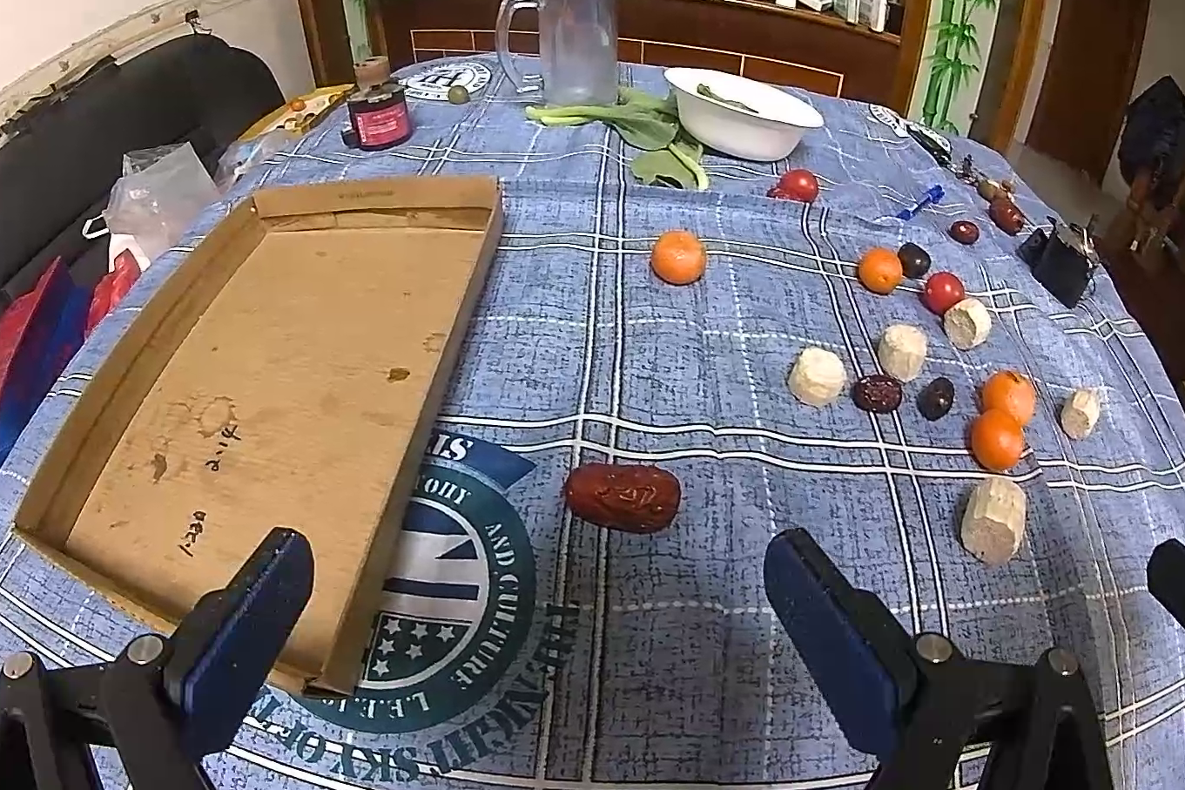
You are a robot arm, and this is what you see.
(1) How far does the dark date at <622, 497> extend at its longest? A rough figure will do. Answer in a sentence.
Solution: The estimated length of the dark date at <622, 497> is 5 centimetres.
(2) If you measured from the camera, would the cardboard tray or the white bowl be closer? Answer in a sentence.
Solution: For the cardboard tray versus the white bowl, closer to the camera is the cardboard tray.
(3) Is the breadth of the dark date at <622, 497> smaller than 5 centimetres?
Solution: yes
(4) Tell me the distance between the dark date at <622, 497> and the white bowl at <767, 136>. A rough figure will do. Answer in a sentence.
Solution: Going straight from the dark date at <622, 497> to the white bowl at <767, 136> covers 35 centimetres.
